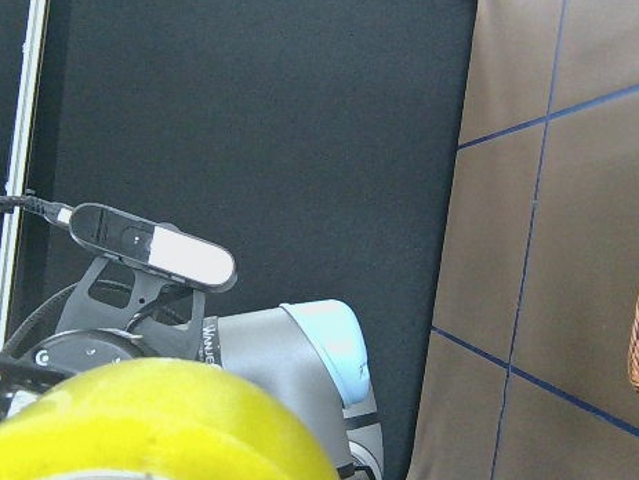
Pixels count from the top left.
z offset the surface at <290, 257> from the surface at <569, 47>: 1.4 feet
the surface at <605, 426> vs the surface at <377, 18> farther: the surface at <377, 18>
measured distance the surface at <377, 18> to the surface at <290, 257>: 1.8 feet
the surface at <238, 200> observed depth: 4.6 feet
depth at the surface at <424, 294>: 4.8 feet
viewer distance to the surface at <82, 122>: 4.4 feet
